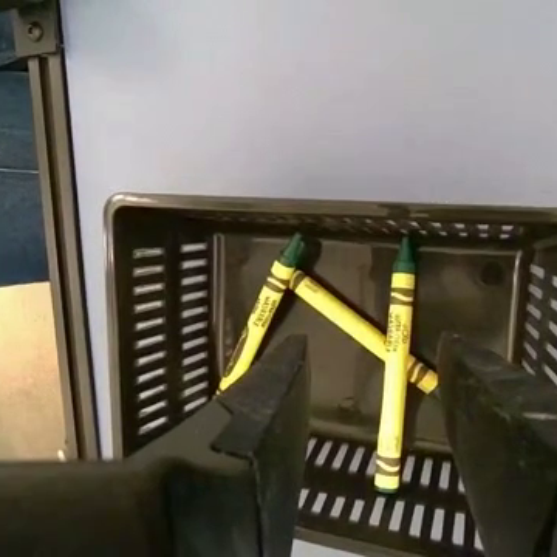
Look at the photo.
Determine whether the gripper is lined up with the yellow crayon located at [276, 283] to a tolerance of 1 centimeter. (yes/no)
No.
How much does the wrist need to advance for the fingertips to be even with the yellow crayon located at [276, 283], in centimeters? Answer in a sentence.
Ignoring sideways offset, the yellow crayon located at [276, 283] is ahead of the fingertips along the gripper's pointing direction by 9.2 centimeters.
